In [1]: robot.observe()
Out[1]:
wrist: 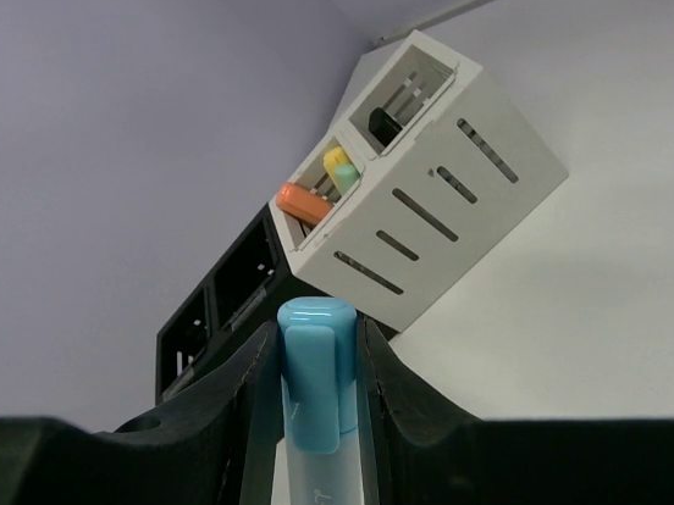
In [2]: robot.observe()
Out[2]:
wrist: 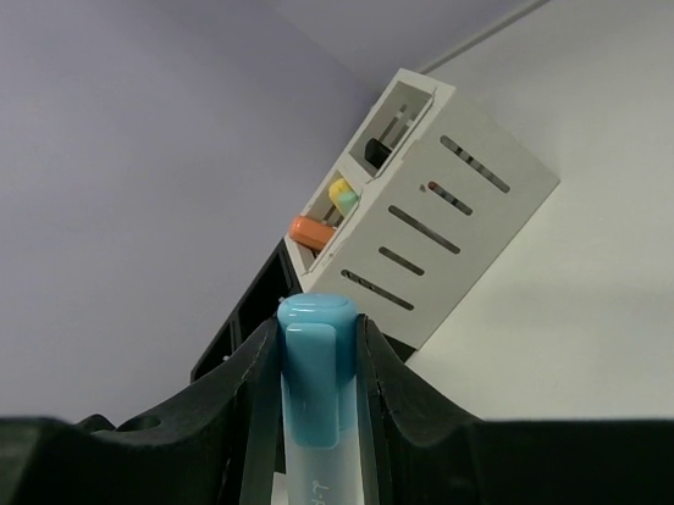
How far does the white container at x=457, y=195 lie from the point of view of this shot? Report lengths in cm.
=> 37.4 centimeters.
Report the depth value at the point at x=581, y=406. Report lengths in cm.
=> 29.2 centimeters.
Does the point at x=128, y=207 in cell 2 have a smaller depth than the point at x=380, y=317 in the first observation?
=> No.
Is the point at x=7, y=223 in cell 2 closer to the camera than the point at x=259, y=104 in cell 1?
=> Yes.
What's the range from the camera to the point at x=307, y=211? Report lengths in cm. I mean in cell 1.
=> 40.7 centimeters.
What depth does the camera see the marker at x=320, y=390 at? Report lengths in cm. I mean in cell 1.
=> 13.6 centimeters.
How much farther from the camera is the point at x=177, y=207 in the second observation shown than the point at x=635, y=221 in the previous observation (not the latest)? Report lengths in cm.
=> 33.0 centimeters.
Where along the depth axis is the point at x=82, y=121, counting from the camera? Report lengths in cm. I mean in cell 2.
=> 59.7 centimeters.
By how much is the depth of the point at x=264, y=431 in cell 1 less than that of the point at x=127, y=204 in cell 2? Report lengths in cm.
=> 51.3 centimeters.
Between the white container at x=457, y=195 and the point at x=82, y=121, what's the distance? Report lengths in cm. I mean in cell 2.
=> 47.9 centimeters.
